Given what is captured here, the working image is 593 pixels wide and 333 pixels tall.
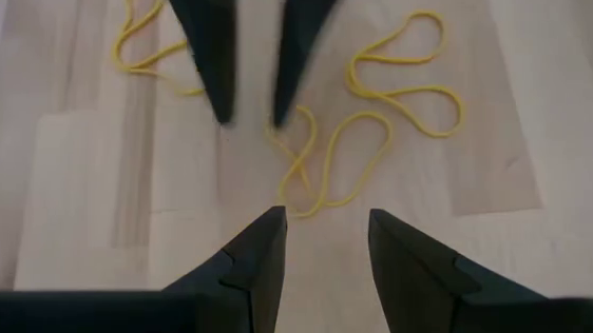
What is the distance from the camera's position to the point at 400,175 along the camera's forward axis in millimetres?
205

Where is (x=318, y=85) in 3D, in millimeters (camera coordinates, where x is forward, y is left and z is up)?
(227, -14, 54)

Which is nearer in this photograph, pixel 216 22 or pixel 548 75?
pixel 216 22

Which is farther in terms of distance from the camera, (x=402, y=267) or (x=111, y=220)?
(x=111, y=220)

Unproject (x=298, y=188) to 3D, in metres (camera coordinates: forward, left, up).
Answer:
(0.212, -0.001, -0.013)

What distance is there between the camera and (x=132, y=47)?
256 millimetres

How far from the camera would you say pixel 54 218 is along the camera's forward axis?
23.1 cm

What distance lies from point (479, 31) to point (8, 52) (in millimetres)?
355

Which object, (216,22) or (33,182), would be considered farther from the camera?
(33,182)

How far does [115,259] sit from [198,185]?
7.0 centimetres

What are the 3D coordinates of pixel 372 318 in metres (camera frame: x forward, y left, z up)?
(0.189, -0.042, -0.084)

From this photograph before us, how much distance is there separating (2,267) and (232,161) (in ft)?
0.559

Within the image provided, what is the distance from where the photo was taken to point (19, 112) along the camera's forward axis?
25.6cm

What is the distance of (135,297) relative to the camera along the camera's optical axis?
0.114ft

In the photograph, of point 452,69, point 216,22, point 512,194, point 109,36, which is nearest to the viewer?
point 216,22

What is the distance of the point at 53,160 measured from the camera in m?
0.242

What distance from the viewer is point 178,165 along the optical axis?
227mm

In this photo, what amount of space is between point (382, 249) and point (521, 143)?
15.8 centimetres

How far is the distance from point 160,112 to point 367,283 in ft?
0.580

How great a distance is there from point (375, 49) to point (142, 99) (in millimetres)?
166

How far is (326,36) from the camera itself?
0.771 ft

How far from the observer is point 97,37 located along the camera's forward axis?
26.3 centimetres

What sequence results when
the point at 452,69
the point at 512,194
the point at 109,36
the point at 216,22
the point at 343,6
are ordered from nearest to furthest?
the point at 216,22 → the point at 512,194 → the point at 452,69 → the point at 343,6 → the point at 109,36
